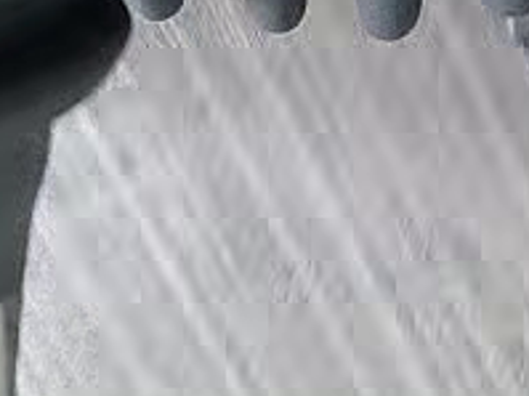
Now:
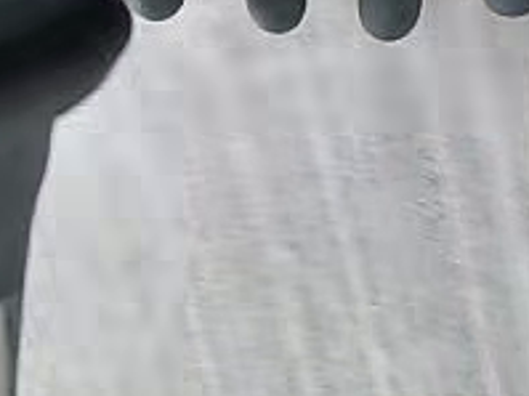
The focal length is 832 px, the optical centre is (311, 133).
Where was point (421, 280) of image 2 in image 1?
[300, 371]
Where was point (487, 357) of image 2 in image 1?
out of view
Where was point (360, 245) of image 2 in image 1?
[230, 354]
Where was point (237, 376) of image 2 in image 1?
out of view
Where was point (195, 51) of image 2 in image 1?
hidden
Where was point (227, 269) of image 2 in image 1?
out of view
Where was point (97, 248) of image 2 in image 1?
out of view
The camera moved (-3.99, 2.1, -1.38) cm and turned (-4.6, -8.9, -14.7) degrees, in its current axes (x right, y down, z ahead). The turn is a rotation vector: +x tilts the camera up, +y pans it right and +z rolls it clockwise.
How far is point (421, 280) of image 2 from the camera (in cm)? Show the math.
Match in image 1: (300, 371)
Lens distortion: small
Corrected for the turn = (300, 371) rotated by (4.6, 8.9, 14.7) degrees = (377, 308)
Parallax in x = 377 - 421 = -44 px
Pixels from centre = 377 - 311 = 66 px
Depth = (focal length * move right - pixels from centre * move ahead) / parallax = (832 * (-3.99) - 66 * (-1.38)) / (-44) = (-3319.68 - (-91.08)) / (-44) = -3228.6 / (-44) = 73.4 cm
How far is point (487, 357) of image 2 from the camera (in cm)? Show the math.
Match in image 1: out of view, so can't triangulate
Estimated depth ≈ 73.0 cm
